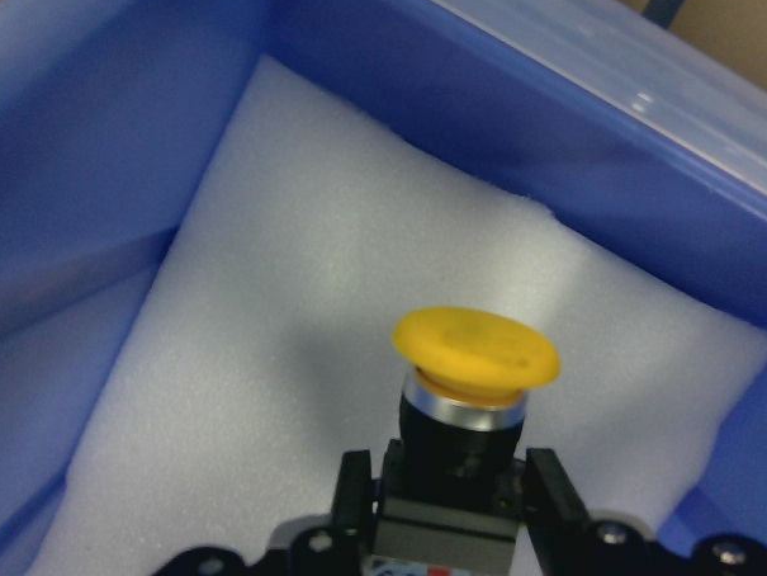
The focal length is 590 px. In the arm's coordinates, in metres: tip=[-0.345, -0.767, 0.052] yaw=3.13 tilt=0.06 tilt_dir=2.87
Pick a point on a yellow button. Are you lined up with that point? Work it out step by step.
Yellow button: at (482, 354)
Where the gripper would land: (447, 483)
Gap right in the picture: about 0.008 m
Gap up in the picture: about 0.039 m
Picture right, in the arm's axes = (cos(yaw), sin(yaw)) = (cos(3.13), sin(3.13)) = (-1.000, 0.012)
Picture up, in the arm's axes = (-sin(yaw), cos(yaw)) = (-0.012, -1.000)
Move = gap right * picture right + gap up * picture up = 0.008 * (-1.000, 0.012) + 0.039 * (-0.012, -1.000) = (-0.008, -0.039) m
Target = tip + move = (-0.345, -0.767) + (-0.008, -0.039) = (-0.353, -0.806) m
Length of the move = sqrt((-0.008)^2 + (-0.039)^2) = 0.040 m
Lined up (within 0.02 m)? 0.040 >= 0.02, so no
